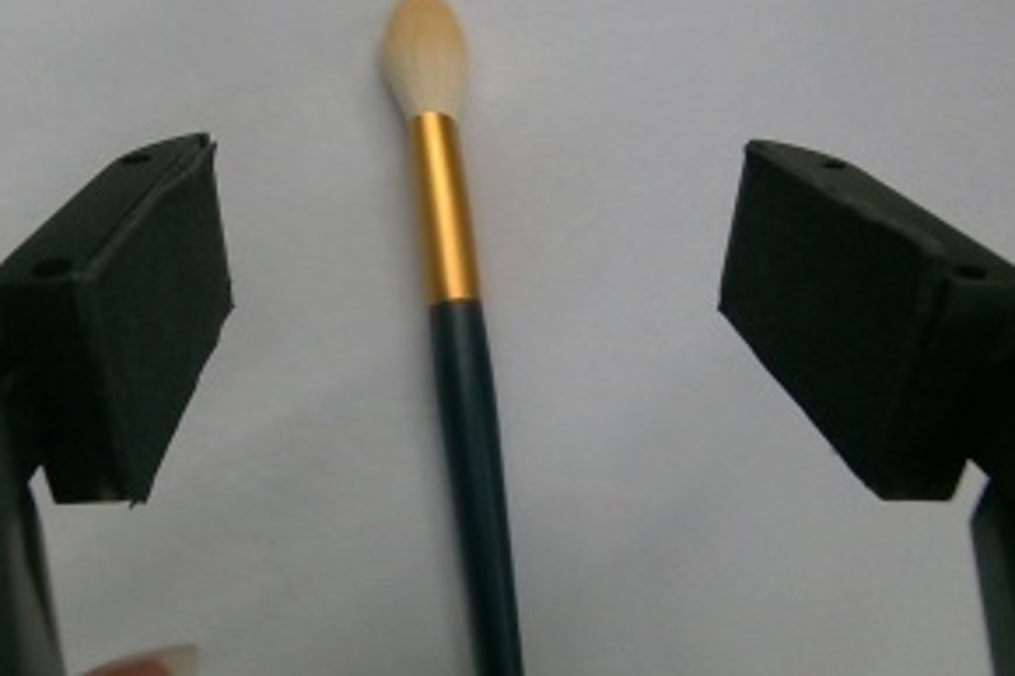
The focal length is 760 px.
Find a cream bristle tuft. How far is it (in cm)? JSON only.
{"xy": [425, 61], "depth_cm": 18.4}
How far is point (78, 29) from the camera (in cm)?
19.0
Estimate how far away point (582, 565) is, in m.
0.167
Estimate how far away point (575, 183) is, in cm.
19.7
